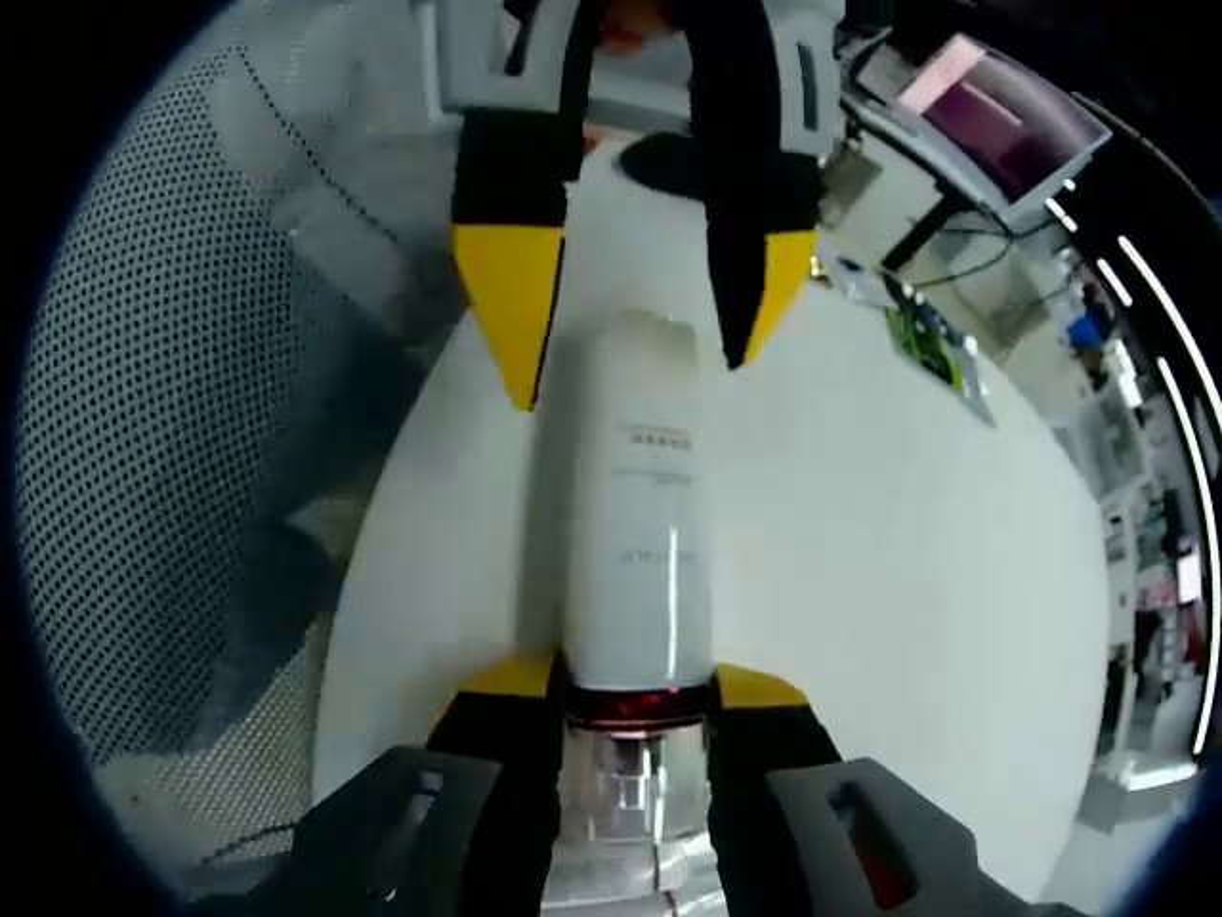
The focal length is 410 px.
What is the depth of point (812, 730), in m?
0.065
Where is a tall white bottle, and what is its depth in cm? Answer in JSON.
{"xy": [638, 616], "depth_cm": 9.5}
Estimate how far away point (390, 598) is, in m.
0.113
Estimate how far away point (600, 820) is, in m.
0.082
